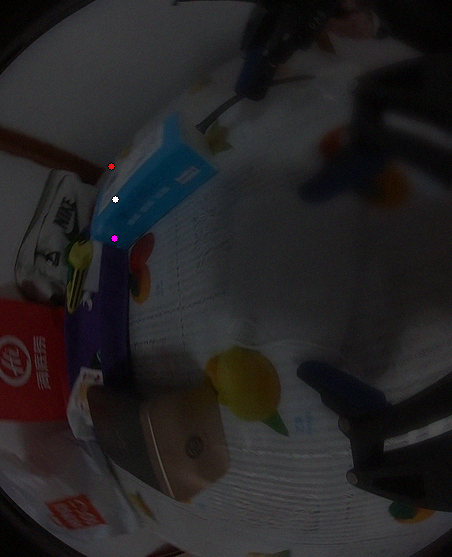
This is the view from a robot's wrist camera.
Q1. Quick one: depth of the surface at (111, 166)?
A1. 43.7 centimetres

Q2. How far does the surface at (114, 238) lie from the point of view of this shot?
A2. 21.6 centimetres

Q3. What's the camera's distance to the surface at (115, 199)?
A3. 17.9 centimetres

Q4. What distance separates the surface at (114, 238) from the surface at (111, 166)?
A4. 39.5 centimetres

